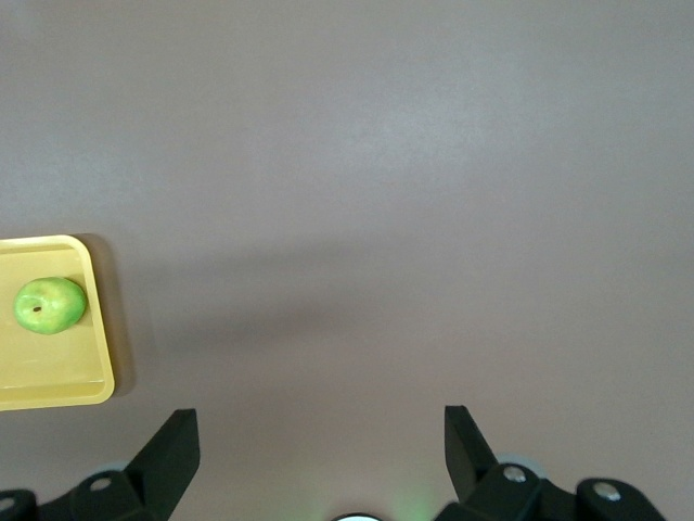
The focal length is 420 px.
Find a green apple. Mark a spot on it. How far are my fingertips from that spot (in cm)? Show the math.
Where the fingertips would meet: at (322, 415), depth: about 16.4 cm
Green apple: at (50, 305), depth: about 57.3 cm
Forward = object depth - fingertip depth = 57.3 - 16.4 = 40.9 cm
Right of the fingertips: about -40.2 cm
Down from the fingertips: about 0.0 cm
Straight-line distance = sqrt(forward^2 + right^2 + down^2) = sqrt(40.9^2 + (-40.2)^2 + 0.0^2) = 57.3 cm
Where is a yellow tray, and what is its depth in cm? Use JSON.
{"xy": [66, 380], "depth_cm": 66.4}
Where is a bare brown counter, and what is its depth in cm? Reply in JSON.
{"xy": [411, 197], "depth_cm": 60.0}
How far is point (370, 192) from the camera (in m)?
0.60
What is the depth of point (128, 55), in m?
0.57
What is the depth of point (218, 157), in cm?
59.7
